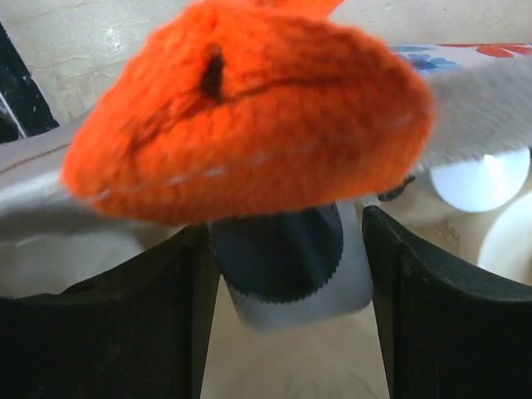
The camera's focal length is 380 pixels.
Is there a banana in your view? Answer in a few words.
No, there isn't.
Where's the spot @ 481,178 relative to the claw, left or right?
Right.
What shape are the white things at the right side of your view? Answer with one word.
Round
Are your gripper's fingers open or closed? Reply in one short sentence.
The gripper is open, with its two fingers apart.
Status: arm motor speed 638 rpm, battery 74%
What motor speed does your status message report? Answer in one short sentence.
The arm motor speed is 638 rpm.
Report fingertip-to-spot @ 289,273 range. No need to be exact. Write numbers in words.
Two inches.
